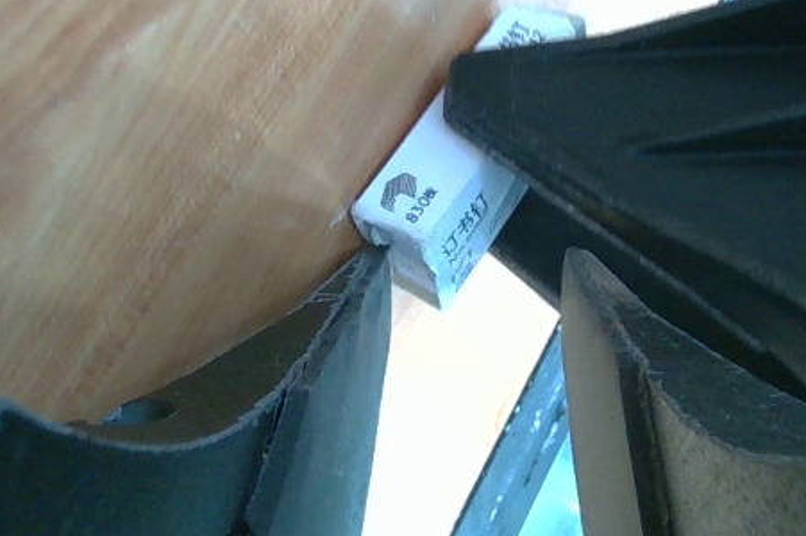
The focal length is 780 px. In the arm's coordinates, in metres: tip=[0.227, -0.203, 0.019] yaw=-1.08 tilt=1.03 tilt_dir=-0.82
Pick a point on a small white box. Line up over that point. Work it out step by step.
Small white box: at (436, 201)
Going straight down, the gripper lands at: (399, 228)
Error right in the image ~ -0.006 m (measured in the arm's xy plane; from this camera angle, the point appears right of the landing spot)
Error up in the image ~ 0.017 m
Image right, in the arm's axes = (cos(yaw), sin(yaw)) = (cos(-1.08), sin(-1.08)) = (0.471, -0.882)
Image up, in the arm's axes = (-sin(yaw), cos(yaw)) = (0.882, 0.471)
Move = error right * image right + error up * image up = -0.006 * (0.471, -0.882) + 0.017 * (0.882, 0.471) = (0.012, 0.013) m
Goal = tip + move = (0.227, -0.203) + (0.012, 0.013) = (0.239, -0.190) m
Length of the move = sqrt(0.012**2 + 0.013**2) = 0.018 m
Already lined up (within 0.02 m)? 0.018 < 0.02, so yes
